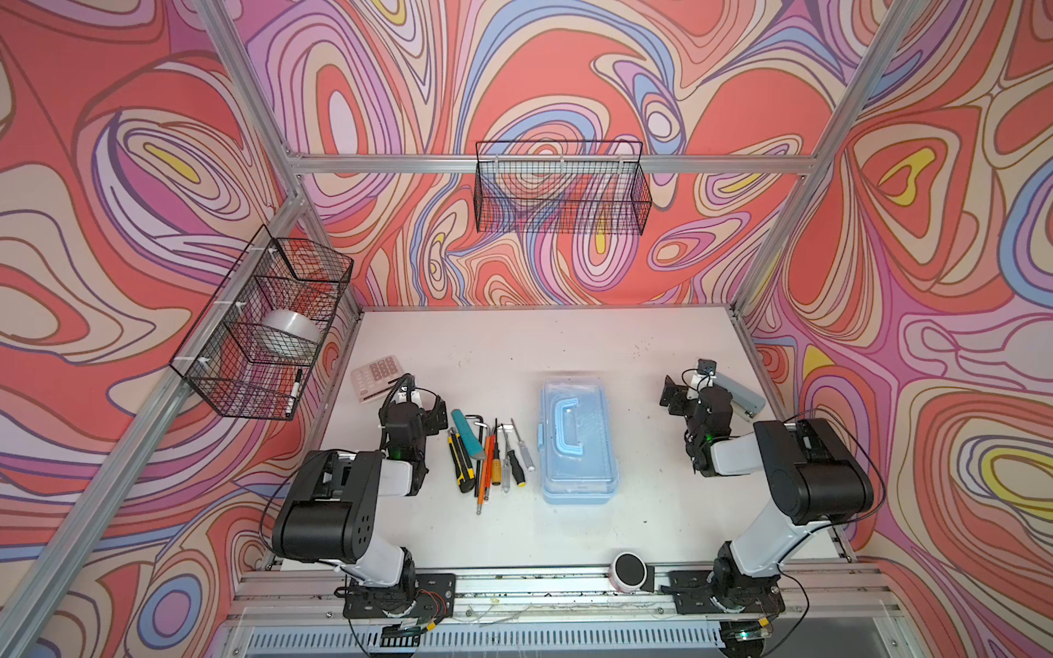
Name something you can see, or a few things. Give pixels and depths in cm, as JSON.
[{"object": "white tape roll", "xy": [293, 337], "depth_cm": 71.3}]
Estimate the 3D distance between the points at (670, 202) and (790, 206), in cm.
29.2
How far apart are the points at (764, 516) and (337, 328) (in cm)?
112.9
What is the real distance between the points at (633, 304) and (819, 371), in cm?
51.9
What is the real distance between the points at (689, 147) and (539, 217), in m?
0.389
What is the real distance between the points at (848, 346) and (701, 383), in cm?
32.5
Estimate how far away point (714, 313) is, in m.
1.268
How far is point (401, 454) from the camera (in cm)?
74.2
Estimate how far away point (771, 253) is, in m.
1.111
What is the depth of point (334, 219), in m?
1.035
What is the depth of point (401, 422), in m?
0.718
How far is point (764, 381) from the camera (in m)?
1.123
